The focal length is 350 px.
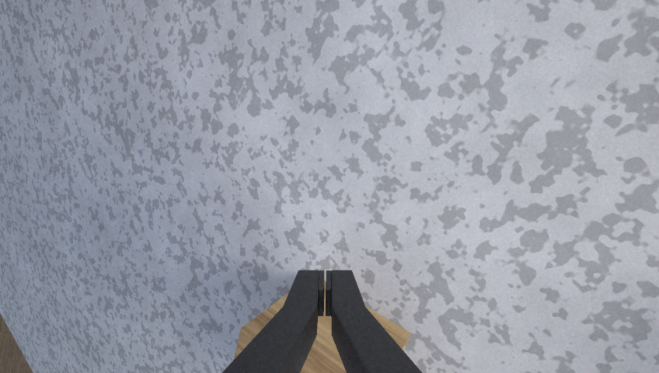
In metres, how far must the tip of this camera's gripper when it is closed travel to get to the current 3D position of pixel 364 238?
0.055

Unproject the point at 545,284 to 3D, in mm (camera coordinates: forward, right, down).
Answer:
(144, 89, 41)

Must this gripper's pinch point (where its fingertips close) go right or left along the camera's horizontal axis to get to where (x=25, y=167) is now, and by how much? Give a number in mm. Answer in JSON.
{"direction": "left", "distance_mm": 335}

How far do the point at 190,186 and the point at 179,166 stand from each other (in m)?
0.017

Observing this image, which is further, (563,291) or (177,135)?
(177,135)

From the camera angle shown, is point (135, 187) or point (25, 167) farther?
point (25, 167)

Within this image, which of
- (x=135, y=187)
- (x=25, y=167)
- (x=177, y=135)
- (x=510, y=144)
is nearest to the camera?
(x=510, y=144)

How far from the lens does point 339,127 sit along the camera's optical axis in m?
0.178

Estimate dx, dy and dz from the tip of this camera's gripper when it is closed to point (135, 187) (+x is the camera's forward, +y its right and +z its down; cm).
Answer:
(15.0, -15.6, -3.6)

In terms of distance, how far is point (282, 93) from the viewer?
0.631 ft

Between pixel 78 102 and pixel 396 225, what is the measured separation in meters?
0.299

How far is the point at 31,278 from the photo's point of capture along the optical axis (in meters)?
0.436

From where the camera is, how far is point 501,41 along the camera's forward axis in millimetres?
136

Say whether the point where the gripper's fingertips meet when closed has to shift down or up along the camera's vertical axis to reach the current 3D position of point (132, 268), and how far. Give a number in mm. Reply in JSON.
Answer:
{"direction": "down", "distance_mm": 36}

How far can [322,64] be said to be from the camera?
177 mm

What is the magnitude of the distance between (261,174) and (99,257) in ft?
0.761

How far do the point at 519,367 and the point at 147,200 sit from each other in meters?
0.270

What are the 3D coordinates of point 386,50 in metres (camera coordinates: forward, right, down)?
(0.159, 0.026, -0.062)

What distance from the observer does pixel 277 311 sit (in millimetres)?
168

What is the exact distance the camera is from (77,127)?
311 millimetres

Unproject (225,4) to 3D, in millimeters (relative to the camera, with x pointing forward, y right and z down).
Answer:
(201, -60, -106)

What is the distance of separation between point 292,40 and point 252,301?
6.59 inches

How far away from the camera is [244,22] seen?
197mm

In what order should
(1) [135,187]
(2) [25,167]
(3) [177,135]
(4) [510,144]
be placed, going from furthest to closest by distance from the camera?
(2) [25,167]
(1) [135,187]
(3) [177,135]
(4) [510,144]

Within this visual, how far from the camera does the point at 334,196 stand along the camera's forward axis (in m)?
0.188

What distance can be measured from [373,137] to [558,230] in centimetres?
8.7
